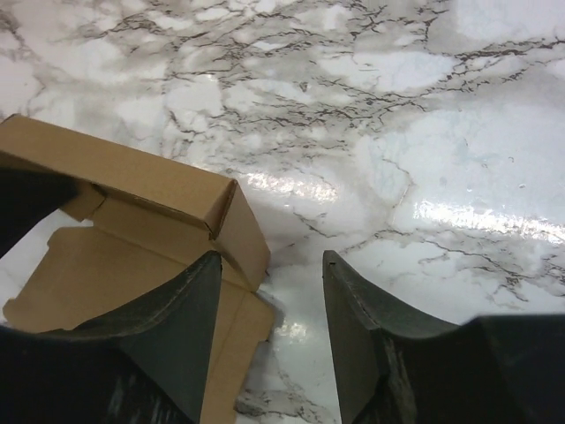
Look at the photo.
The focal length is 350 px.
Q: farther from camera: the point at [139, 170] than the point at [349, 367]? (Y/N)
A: Y.
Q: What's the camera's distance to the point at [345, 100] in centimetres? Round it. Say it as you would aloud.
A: Twenty-one centimetres.
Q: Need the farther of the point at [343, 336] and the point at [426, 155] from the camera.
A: The point at [426, 155].
